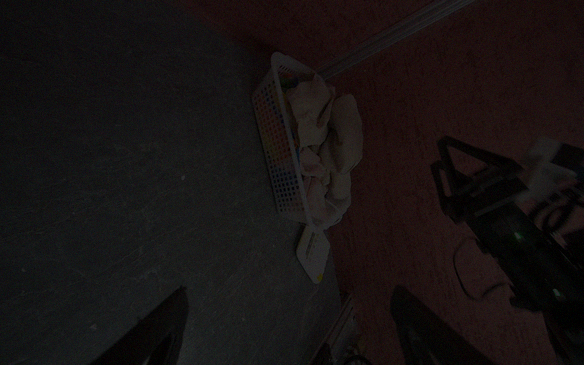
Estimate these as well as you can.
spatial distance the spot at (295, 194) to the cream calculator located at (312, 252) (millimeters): 194
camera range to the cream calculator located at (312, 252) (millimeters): 530
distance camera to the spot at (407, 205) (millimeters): 607
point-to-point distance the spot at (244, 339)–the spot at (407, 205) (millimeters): 531
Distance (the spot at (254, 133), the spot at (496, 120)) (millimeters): 579
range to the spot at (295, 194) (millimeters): 414
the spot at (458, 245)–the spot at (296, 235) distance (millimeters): 435
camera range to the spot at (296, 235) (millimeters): 527
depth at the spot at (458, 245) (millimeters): 547
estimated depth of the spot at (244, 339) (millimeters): 350
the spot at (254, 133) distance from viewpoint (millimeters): 464
